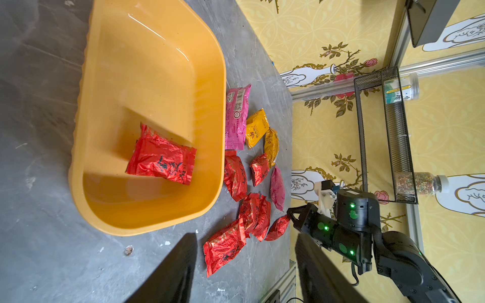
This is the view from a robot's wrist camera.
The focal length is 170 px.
| end effector lateral offset to the shiny red foil tea bag at column 164, row 159 | Left 3.7in |
| end effector advance needed to reach the shiny red foil tea bag at column 164, row 159 | 4.4in |
